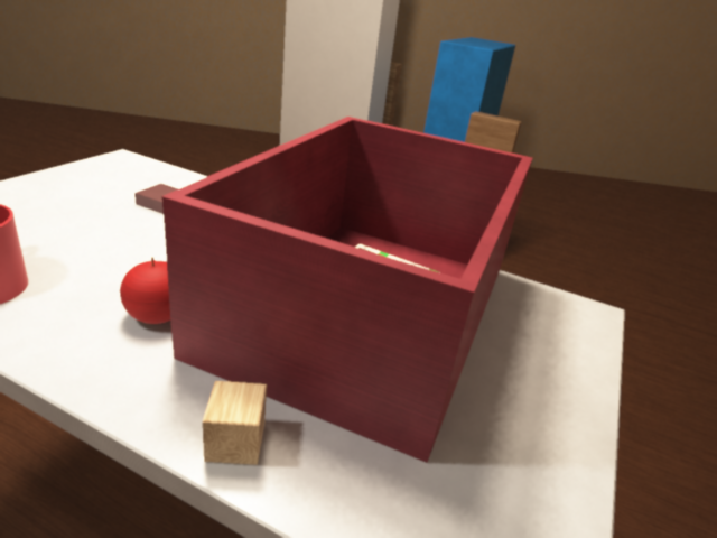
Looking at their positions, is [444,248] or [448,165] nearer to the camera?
[448,165]

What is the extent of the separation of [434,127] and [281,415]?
2087 mm

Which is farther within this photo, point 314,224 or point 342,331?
point 314,224

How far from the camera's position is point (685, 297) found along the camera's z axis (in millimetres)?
2241

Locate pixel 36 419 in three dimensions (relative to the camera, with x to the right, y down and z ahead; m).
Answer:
(-0.790, 0.370, 1.266)

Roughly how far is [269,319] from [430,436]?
0.534 ft

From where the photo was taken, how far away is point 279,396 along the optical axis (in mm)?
467

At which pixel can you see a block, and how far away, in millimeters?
[234,423], 386 millimeters

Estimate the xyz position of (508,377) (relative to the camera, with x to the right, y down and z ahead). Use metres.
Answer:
(0.157, 0.113, 0.541)

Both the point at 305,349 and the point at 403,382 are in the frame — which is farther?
the point at 305,349

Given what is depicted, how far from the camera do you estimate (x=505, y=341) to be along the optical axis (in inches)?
23.51

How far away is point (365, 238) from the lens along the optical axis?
2.562 feet

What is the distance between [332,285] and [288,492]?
0.16 m

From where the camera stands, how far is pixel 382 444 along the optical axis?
442 mm

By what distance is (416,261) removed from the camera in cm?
73.5

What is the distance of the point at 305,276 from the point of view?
398 mm

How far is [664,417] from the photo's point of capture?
1.55 m

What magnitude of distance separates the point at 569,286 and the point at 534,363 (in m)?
1.78
